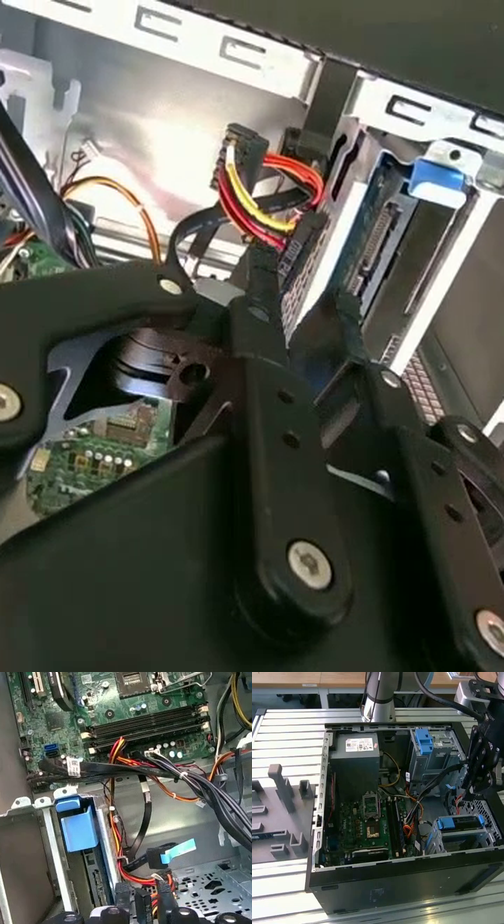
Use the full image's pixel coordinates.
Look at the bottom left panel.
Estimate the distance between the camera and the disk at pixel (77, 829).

19.0 cm

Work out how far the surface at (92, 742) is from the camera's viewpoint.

31.6 cm

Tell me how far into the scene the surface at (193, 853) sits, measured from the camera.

34.7 cm

